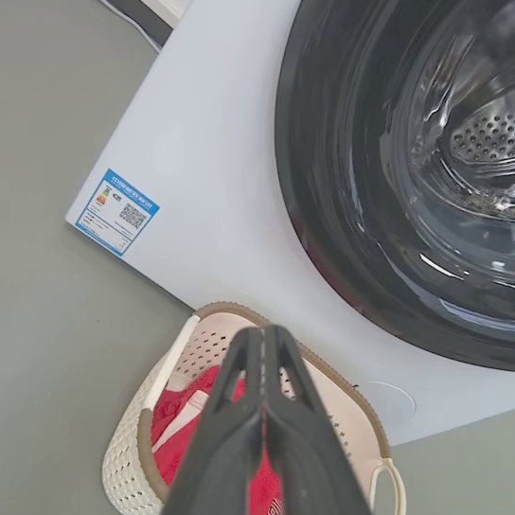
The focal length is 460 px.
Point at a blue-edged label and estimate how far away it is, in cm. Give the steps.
Position in the image: (116, 212)
Edges: (92, 197), (140, 233)
Apparent span = sqrt((140 - 92)^2 + (233 - 197)^2) = 60 px
True span ≈ 6.8 cm
Distance = focal length * true span / apparent span = 460 * 6.8 / 60 = 52.1 cm
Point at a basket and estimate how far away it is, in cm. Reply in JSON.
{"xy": [133, 485], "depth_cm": 40.0}
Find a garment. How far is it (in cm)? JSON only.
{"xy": [176, 399], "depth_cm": 52.8}
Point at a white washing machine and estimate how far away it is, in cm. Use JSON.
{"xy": [500, 155], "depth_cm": 42.4}
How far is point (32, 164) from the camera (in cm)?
61.7
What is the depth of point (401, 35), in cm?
34.7
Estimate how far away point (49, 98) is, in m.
0.693
